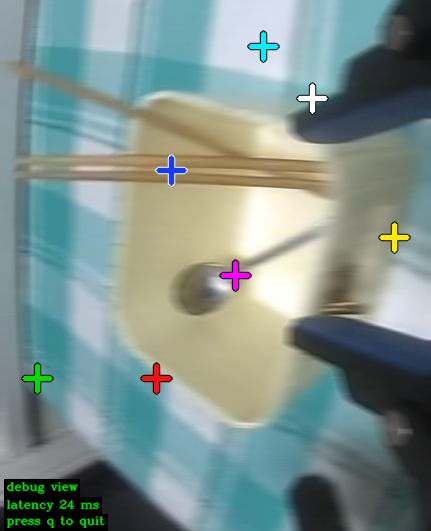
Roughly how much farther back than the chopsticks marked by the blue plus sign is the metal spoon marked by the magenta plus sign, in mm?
about 77 mm
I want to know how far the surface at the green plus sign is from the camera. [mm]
about 695 mm
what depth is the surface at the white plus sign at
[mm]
about 317 mm
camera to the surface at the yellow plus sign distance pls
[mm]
about 283 mm
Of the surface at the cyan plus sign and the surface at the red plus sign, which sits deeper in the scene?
the surface at the red plus sign
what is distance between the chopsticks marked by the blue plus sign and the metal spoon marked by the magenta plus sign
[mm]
about 107 mm
